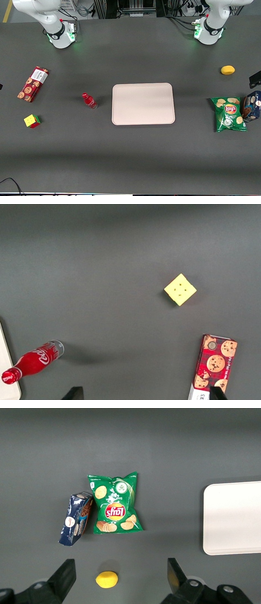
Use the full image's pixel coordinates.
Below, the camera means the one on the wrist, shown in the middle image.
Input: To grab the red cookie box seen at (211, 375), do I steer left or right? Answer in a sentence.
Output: Measured against the claw, the red cookie box seen at (211, 375) lies right.
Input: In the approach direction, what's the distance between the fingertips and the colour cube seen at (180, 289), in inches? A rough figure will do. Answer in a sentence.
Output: The approach depth from the fingertips to the colour cube seen at (180, 289) is about 15 inches.
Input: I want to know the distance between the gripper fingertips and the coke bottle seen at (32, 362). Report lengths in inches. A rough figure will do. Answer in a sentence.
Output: The straight-line distance between the gripper tips and the coke bottle seen at (32, 362) is 16 inches.
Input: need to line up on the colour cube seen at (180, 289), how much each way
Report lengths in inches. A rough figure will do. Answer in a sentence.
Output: Relative to where the gripper currently aims, the colour cube seen at (180, 289) lies 2 inches right and 3 inches up.
